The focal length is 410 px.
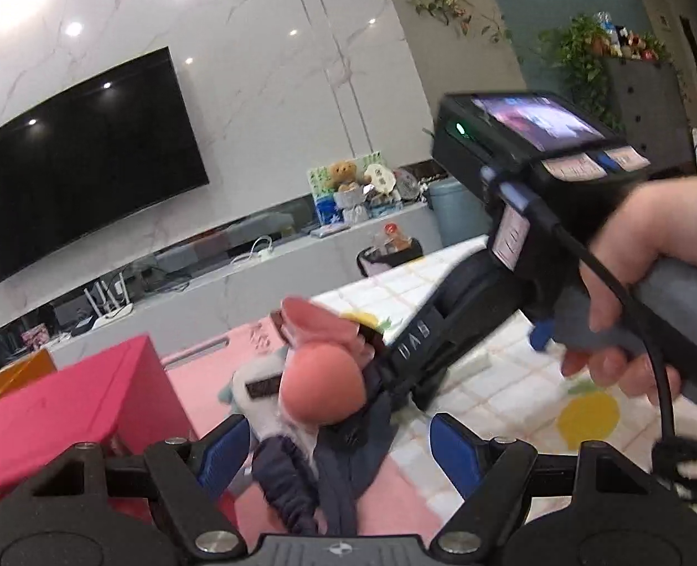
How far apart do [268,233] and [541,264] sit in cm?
179.4

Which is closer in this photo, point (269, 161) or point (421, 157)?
point (269, 161)

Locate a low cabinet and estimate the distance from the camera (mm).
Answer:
[249, 270], 1611 mm

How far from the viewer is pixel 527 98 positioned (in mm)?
183

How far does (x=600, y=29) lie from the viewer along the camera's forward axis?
206.0 centimetres

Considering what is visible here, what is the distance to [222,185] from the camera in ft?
5.764

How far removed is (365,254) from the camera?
4.868 feet

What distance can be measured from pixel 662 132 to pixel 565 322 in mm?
3277

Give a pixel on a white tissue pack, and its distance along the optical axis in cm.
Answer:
(255, 391), 27.4 cm

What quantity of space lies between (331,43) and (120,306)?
1.594m

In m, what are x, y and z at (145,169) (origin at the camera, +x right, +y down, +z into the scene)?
(-0.847, -0.499, 1.548)

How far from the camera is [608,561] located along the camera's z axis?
1.76 inches

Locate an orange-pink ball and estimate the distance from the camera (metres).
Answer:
(321, 391), 0.222 metres

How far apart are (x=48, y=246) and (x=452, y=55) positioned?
2283 millimetres

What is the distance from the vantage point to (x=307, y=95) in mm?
1820

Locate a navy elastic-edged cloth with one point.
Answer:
(332, 474)

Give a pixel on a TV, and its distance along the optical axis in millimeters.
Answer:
(78, 159), 1438 millimeters

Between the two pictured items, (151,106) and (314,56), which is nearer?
(151,106)

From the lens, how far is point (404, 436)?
0.758 feet

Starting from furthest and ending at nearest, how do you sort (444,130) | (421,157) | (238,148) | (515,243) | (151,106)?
(421,157) → (238,148) → (151,106) → (444,130) → (515,243)

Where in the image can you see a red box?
[50,419]

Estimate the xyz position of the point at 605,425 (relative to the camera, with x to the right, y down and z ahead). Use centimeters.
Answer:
(14.0, 7.3, 18.1)

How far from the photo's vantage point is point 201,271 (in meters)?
1.764
